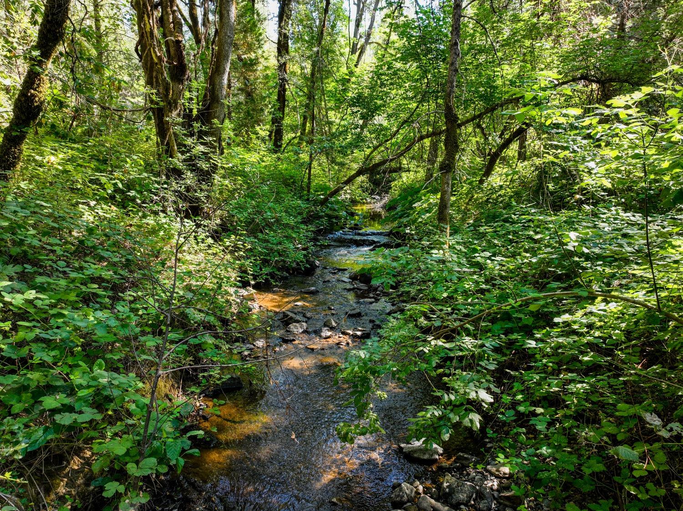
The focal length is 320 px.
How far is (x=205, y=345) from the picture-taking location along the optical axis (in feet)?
10.5

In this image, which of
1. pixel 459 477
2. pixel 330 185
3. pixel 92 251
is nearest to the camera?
pixel 459 477

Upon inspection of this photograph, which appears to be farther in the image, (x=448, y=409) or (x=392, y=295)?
(x=392, y=295)

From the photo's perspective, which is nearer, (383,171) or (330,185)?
(383,171)

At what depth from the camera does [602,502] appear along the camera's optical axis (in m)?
2.01

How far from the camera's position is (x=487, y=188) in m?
7.48

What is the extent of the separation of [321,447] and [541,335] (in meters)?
2.72

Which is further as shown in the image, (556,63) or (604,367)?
(556,63)

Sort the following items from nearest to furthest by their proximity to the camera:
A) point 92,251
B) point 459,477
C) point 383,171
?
point 459,477 < point 92,251 < point 383,171

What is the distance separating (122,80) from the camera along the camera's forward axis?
155 inches

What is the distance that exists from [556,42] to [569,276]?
7491 mm

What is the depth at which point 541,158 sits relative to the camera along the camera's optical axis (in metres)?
3.05

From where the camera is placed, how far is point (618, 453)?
1.82 meters

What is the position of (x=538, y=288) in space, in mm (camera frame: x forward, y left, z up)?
(3727, -2311, -390)

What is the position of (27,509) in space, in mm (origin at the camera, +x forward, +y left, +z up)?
(1988, 1965, -1591)

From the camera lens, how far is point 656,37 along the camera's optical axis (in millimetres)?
6539

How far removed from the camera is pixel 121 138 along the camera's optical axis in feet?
23.3

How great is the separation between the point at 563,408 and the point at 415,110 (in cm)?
446

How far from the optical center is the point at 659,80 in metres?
6.53

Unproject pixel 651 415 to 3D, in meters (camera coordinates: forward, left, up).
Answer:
(2.01, -1.97, -1.01)

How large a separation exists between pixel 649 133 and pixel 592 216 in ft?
4.76

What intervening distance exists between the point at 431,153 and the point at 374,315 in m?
4.98

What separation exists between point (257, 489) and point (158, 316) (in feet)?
6.87
